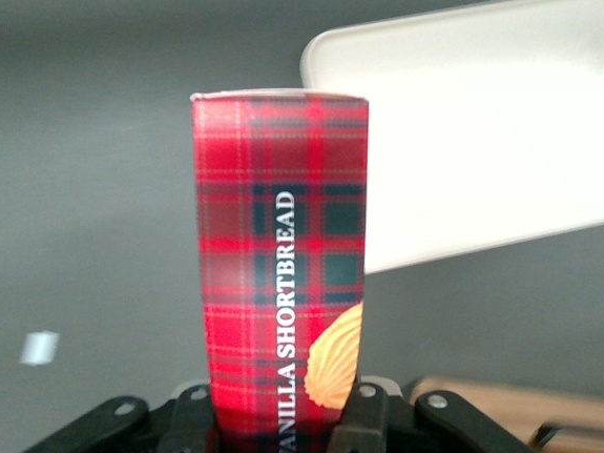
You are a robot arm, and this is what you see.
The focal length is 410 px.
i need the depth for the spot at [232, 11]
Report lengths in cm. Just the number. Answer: 41.9
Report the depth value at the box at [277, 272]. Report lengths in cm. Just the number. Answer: 10.3
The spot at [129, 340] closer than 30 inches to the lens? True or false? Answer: true
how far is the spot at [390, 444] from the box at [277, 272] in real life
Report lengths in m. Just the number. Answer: 0.053
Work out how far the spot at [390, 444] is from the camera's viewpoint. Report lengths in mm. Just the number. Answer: 104
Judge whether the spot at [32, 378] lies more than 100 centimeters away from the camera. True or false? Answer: false
